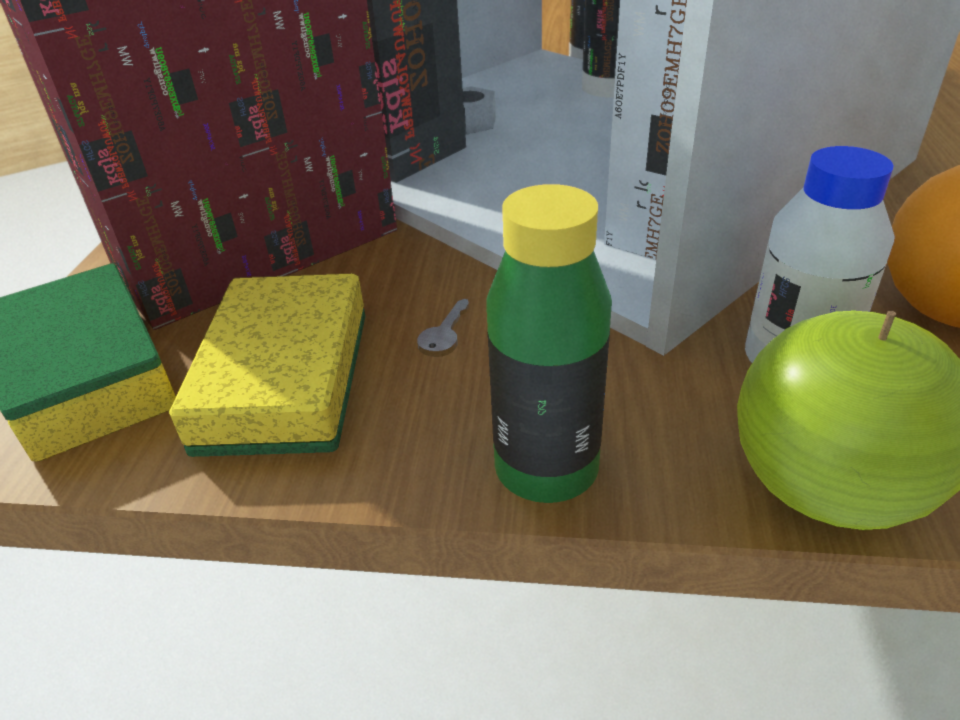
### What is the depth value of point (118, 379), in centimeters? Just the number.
31.9

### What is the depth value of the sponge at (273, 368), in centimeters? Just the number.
32.1

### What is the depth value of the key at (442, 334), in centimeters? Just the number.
37.2

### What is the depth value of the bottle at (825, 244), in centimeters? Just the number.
29.4

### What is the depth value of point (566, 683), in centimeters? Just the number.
106.6

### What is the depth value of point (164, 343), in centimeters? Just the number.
38.4

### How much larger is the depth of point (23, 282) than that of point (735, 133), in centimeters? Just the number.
168.2

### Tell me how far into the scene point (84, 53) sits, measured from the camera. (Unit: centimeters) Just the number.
31.3

